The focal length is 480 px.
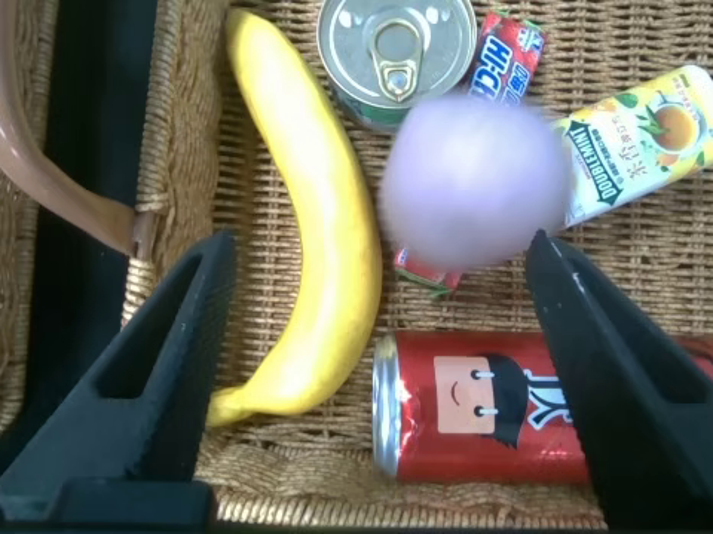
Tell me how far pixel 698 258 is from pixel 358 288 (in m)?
0.168

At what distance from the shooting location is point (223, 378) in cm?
22.3

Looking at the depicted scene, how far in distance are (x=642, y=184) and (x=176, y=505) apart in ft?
0.641

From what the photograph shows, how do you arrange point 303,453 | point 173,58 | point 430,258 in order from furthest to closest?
point 303,453, point 430,258, point 173,58

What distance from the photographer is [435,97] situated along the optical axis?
182 mm

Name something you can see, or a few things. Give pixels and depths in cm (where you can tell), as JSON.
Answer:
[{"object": "tin can", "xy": [397, 51], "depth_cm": 18.2}, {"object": "red can", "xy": [526, 450], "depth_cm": 16.7}, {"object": "juice box", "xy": [645, 140], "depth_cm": 19.0}, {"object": "banana", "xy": [311, 221], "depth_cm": 19.8}, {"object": "pale pink round fruit", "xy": [474, 178]}]

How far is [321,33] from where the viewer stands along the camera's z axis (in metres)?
0.183

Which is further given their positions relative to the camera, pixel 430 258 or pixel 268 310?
pixel 268 310

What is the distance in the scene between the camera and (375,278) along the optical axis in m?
0.200

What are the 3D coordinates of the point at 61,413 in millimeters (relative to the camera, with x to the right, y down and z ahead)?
(-47, 23, 75)

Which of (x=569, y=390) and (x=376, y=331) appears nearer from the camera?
(x=569, y=390)

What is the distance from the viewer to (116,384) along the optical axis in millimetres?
83

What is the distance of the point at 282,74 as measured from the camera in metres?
0.187

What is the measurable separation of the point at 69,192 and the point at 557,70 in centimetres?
22.0

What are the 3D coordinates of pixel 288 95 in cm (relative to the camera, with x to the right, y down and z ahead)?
(-2.6, -6.7, 18.8)

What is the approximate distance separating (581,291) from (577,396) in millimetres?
22

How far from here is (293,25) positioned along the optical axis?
0.229m

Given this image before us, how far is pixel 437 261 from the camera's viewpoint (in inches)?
7.41
